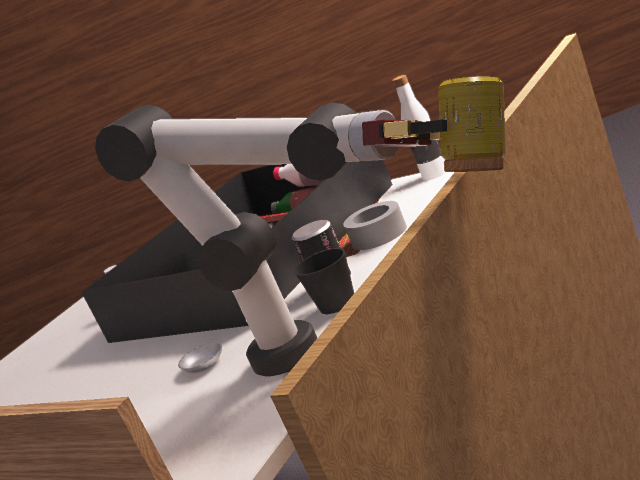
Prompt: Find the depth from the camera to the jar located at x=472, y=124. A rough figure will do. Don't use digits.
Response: One hundred one centimetres.

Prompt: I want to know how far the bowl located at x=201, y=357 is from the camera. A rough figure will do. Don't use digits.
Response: One hundred forty-four centimetres.

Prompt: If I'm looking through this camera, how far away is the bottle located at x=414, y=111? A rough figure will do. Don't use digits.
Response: One hundred eighty-three centimetres.

